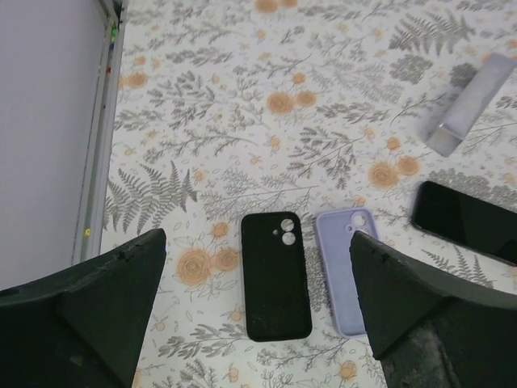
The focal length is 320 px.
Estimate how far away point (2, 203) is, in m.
0.311
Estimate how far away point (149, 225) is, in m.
0.406
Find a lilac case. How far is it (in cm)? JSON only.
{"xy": [336, 226], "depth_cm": 40.6}
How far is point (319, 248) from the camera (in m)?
0.399
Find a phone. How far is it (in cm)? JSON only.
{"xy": [277, 306], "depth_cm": 37.1}
